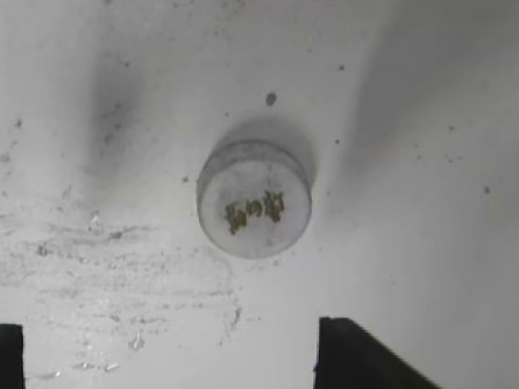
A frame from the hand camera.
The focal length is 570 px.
Q1. Estimate how far the cap at (255, 198) sits to the left or right of the gripper tips.
1) left 0.022 m 2) right 0.022 m
A1. 2) right 0.022 m

Q2. Do the fingers need to come up or go down in the wrist cam's view to aim at the cap at (255, 198)?
1) up 2) down
A2. 1) up

Q3. What forward advance puts the fingertips level with the cap at (255, 198)?
1) 0.020 m 2) 0.012 m 3) 0.035 m 4) 0.007 m
A3. 3) 0.035 m

